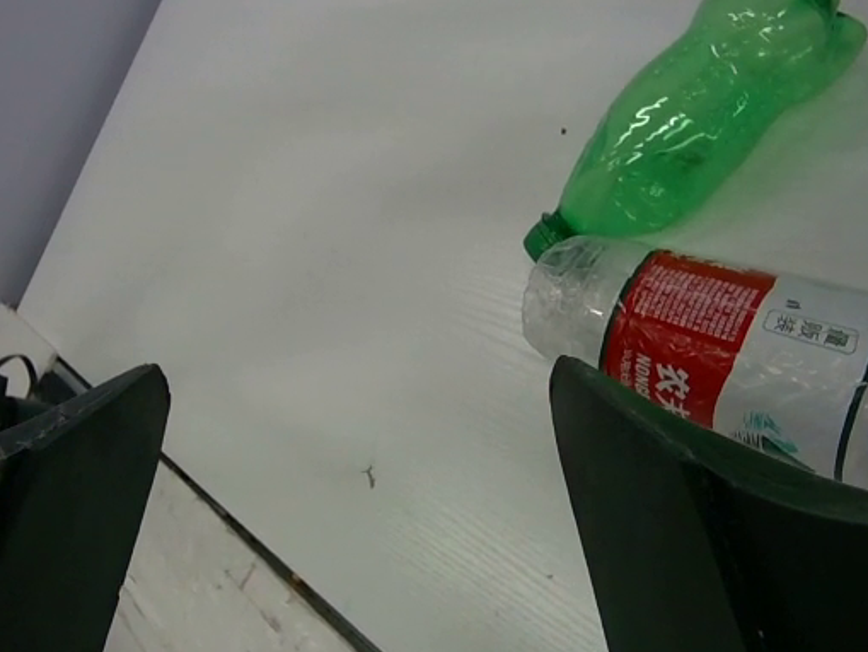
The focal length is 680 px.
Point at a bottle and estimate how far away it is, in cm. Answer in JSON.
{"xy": [766, 41], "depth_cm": 25.4}
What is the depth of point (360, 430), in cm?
39.3
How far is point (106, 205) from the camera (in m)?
0.702
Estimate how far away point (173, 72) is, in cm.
69.8
